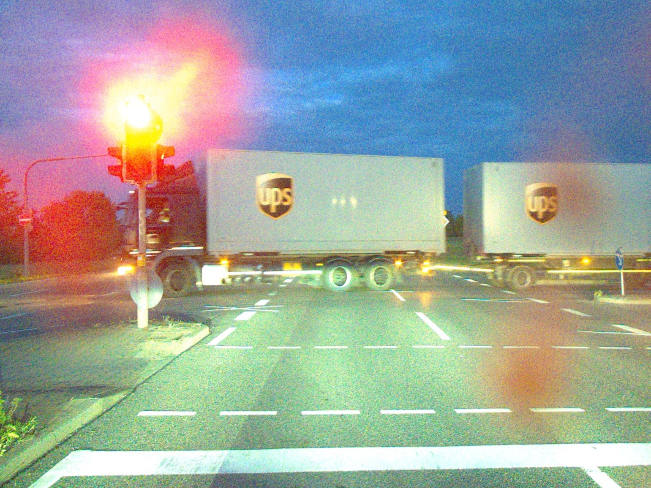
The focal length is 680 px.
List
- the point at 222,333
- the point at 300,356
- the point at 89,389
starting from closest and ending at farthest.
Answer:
the point at 89,389
the point at 300,356
the point at 222,333

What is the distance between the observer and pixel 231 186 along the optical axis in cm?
1943

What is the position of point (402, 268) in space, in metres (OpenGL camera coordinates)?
(2.43, -0.73, -21.46)

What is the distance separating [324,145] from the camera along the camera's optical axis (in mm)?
20251

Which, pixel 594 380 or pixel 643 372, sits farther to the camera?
pixel 643 372

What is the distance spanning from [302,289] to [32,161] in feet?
66.7

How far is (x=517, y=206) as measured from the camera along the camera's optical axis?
70.9ft

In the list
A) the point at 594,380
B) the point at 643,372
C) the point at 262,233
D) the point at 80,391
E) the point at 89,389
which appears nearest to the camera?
the point at 80,391

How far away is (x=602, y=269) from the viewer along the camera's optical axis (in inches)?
860

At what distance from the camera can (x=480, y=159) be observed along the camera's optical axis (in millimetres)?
21504

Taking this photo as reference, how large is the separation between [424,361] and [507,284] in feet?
51.4

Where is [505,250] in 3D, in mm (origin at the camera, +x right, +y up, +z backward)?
(5718, -195, -21564)

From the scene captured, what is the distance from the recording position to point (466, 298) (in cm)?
1837

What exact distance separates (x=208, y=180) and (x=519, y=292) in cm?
978

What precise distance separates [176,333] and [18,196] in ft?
113

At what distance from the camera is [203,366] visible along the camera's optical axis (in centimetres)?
846

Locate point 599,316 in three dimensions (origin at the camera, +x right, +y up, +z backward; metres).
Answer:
(5.74, -1.45, -14.10)

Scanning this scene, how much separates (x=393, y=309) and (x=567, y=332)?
4.67 m

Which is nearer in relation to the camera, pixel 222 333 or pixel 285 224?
pixel 222 333

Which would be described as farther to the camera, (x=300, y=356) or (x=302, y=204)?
(x=302, y=204)

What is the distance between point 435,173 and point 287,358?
1353 cm

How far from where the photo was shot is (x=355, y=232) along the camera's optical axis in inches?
809

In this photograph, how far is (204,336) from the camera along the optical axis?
10560 mm
